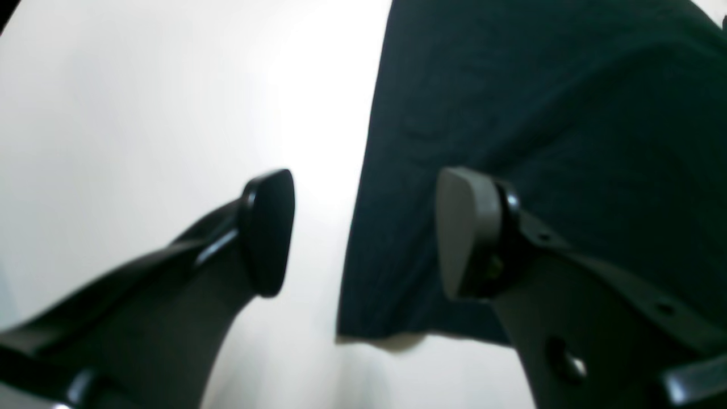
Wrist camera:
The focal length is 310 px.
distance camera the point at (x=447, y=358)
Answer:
Roughly 8.0 inches from the viewpoint.
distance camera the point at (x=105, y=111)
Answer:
Roughly 8.2 inches from the viewpoint.
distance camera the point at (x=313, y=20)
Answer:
Roughly 9.9 inches from the viewpoint.
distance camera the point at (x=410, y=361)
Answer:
Roughly 7.8 inches from the viewpoint.
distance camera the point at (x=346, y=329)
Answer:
Roughly 7.7 inches from the viewpoint.
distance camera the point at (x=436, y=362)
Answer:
Roughly 7.9 inches from the viewpoint.
